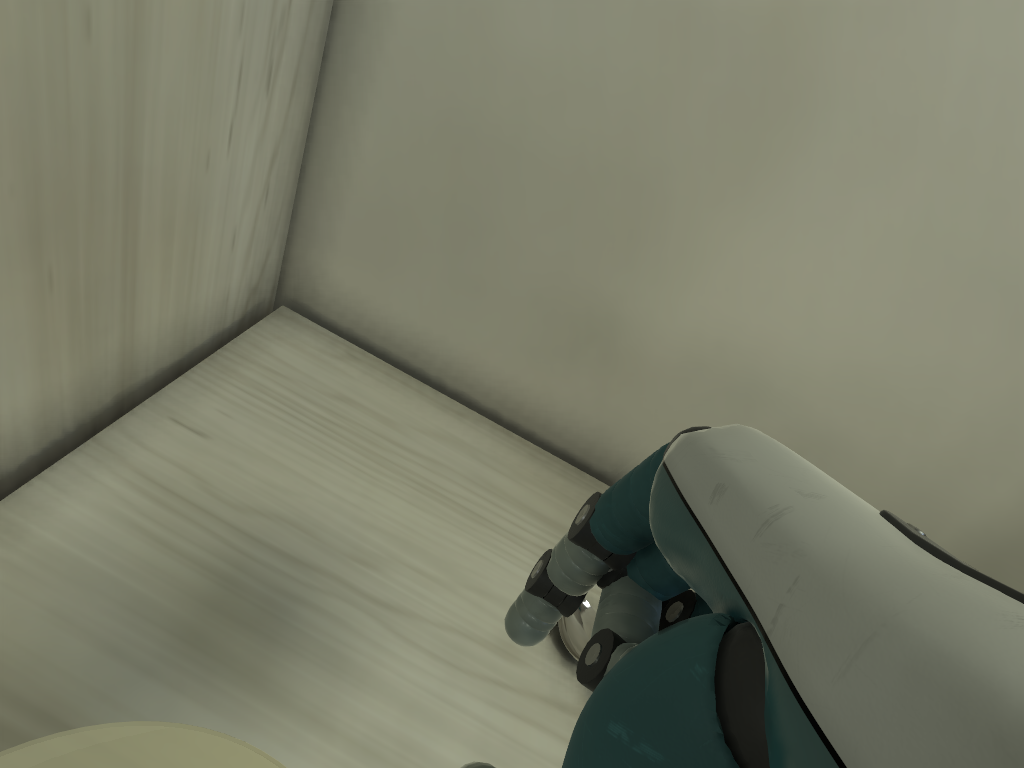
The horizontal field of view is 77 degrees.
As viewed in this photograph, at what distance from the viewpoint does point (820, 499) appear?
102 mm

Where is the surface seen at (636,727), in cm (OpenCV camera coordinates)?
(1.8, 4.9, 9.3)

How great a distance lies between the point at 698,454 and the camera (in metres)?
0.126

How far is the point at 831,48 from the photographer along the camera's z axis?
1.033ft

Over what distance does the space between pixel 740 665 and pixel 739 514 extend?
0.081 feet

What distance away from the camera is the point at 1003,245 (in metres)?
0.335

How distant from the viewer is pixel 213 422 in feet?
1.278

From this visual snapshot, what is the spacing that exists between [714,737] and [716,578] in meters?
0.024

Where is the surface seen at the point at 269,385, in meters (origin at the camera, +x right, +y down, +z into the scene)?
(-0.160, 0.001, 0.428)

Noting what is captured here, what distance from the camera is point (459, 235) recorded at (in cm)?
42.9

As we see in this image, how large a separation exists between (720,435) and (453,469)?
1.050 ft

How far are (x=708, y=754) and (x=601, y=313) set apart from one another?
0.355 meters

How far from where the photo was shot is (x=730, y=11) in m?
0.320

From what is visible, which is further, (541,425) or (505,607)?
(541,425)

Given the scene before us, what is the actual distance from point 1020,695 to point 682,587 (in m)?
0.105

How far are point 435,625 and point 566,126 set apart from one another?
0.945 ft

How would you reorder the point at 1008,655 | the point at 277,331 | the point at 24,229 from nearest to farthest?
the point at 1008,655 < the point at 24,229 < the point at 277,331

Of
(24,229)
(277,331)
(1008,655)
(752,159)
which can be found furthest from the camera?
(277,331)

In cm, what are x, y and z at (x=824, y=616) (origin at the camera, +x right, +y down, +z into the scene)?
(3.8, 2.9, 8.0)

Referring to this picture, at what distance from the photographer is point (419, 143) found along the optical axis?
1.328ft

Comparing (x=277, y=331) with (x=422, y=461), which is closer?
(x=422, y=461)

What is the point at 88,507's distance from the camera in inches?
12.73

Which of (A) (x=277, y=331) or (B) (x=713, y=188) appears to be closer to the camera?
(B) (x=713, y=188)
